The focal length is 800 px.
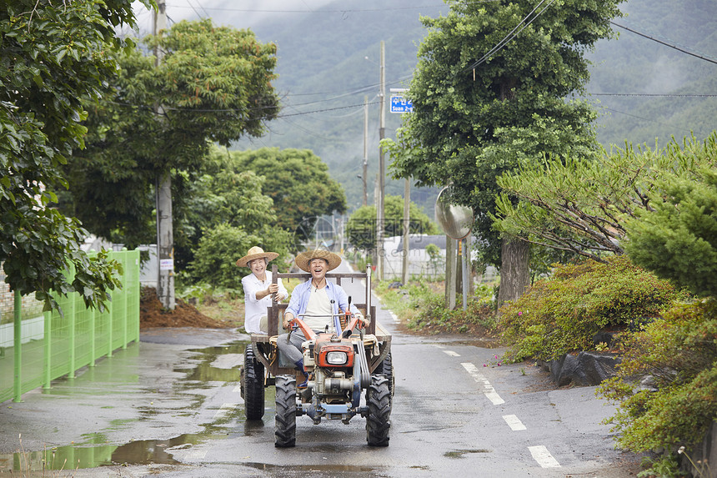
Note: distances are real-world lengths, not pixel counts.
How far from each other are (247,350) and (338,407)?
2243 mm

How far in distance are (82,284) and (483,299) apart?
14.3 metres

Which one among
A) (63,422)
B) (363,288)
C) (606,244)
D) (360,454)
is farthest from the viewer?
(363,288)

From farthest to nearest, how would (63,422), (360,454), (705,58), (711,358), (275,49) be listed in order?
(275,49), (705,58), (63,422), (360,454), (711,358)

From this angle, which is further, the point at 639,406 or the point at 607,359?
the point at 607,359

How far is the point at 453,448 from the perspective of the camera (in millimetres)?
7684

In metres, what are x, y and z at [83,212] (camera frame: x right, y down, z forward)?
(-7.50, -0.73, 21.94)

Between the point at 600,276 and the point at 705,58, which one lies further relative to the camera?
the point at 705,58

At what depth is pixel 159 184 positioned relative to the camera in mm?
22609

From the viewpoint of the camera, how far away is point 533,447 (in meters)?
7.57

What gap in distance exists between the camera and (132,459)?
7.31m

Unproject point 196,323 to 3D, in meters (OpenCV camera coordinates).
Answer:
(-4.49, 2.33, 22.25)

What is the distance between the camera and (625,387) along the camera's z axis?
21.9ft

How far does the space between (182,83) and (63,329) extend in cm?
999

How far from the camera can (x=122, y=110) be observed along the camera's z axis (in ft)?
67.6

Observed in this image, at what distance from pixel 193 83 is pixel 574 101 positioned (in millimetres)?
9258

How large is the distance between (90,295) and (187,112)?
12.7m

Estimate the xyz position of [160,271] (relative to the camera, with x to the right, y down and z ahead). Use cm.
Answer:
(-562, 92, 2281)

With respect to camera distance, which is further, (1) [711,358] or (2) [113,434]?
(2) [113,434]

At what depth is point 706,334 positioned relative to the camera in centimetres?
582

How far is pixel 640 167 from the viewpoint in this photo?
9.62 meters

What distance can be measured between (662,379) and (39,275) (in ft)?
19.7

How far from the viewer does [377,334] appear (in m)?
8.78
